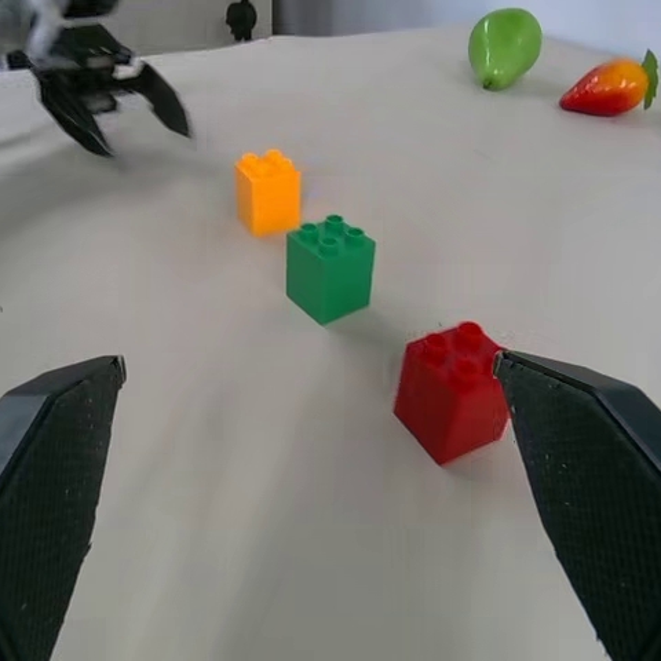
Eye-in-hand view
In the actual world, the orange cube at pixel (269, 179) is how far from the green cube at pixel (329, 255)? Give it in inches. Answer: 3.6 inches
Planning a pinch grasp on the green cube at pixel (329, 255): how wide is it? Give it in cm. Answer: 4.3 centimeters
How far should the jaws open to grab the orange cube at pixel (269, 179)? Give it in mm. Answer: 38 millimeters
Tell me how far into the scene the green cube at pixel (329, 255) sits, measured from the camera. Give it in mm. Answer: 253 millimeters
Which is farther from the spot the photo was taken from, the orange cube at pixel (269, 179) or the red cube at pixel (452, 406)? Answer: the orange cube
